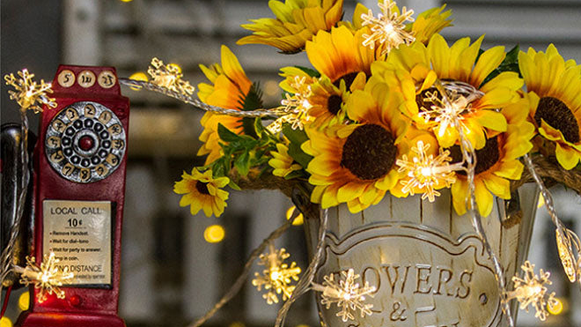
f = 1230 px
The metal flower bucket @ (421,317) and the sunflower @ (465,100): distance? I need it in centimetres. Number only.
15.2

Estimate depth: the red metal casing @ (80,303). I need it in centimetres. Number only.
87.2

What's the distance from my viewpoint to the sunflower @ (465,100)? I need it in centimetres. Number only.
75.6

